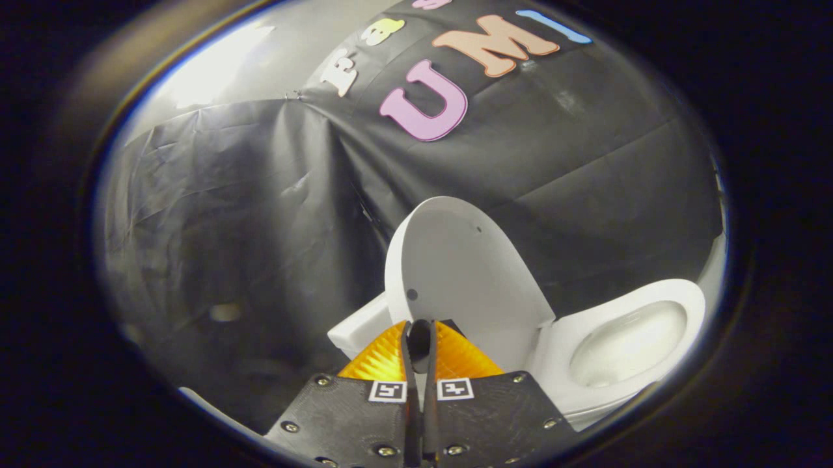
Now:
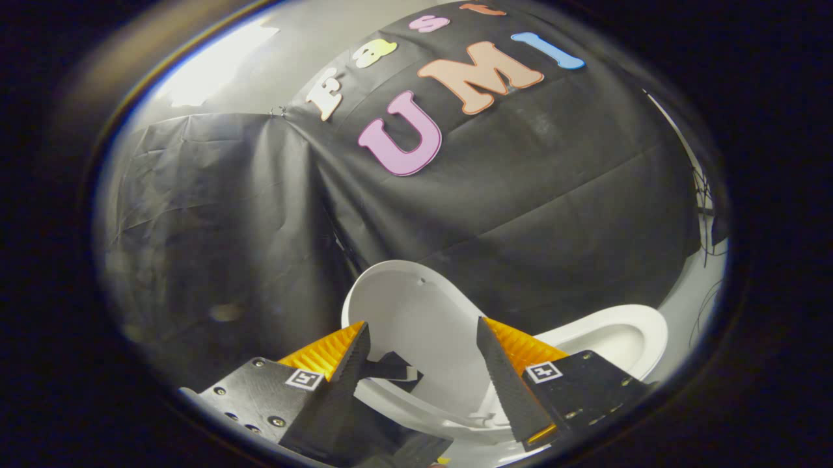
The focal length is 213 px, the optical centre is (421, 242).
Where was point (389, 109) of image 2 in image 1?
[408, 78]
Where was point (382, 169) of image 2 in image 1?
[407, 137]
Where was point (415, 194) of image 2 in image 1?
[444, 158]
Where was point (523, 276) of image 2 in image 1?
[564, 244]
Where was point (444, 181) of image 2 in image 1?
[474, 143]
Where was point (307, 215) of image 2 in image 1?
[332, 187]
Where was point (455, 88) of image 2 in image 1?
[473, 55]
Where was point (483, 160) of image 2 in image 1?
[514, 121]
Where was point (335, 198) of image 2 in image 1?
[360, 168]
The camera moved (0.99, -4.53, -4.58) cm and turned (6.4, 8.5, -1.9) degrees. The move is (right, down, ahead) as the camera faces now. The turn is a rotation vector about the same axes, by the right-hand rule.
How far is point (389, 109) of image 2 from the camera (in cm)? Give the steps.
Match in image 1: (408, 78)
Lens distortion: too large to triangulate
Depth ≈ 64.9 cm
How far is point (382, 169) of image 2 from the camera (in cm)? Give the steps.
Match in image 1: (407, 137)
Lens distortion: too large to triangulate
Depth ≈ 77.0 cm
